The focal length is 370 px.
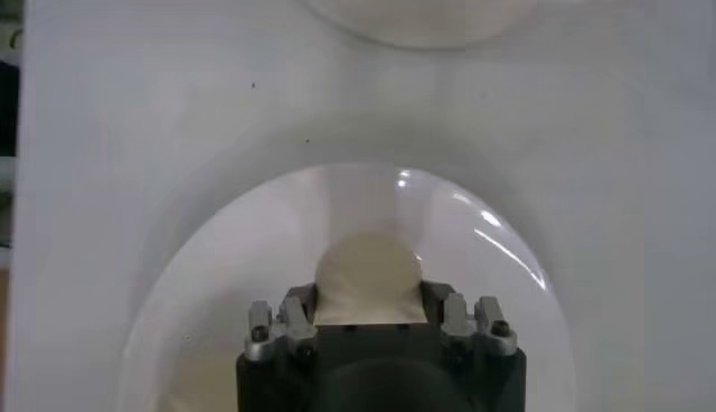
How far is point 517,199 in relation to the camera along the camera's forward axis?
0.306 metres

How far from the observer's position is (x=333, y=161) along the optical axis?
0.943 feet

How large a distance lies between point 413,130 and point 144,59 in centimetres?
21.2

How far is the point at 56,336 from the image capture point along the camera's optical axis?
249 mm

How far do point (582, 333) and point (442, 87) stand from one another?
234 millimetres

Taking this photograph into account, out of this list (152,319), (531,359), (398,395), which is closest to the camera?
(398,395)

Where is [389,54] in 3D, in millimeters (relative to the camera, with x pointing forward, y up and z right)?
(303, 130, 24)

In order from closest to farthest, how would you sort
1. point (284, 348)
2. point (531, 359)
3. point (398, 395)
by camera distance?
point (398, 395), point (284, 348), point (531, 359)

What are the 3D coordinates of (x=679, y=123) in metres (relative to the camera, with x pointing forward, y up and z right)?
(0.335, 0.082, 0.293)

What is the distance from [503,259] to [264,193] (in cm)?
18.2

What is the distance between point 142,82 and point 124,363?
0.646 ft

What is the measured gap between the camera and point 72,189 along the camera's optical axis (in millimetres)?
259

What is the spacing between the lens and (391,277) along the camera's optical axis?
0.228m

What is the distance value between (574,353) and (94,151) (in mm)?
403

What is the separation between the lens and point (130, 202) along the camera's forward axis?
264mm

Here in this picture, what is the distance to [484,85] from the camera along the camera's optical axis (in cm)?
31.2

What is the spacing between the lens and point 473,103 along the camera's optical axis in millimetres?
309

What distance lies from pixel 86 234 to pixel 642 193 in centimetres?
45.0

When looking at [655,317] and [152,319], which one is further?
[655,317]

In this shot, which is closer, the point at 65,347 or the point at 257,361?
the point at 257,361

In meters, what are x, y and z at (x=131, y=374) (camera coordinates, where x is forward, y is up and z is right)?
(0.230, -0.102, -0.144)

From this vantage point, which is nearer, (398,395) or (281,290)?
(398,395)

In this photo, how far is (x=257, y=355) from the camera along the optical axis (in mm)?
146
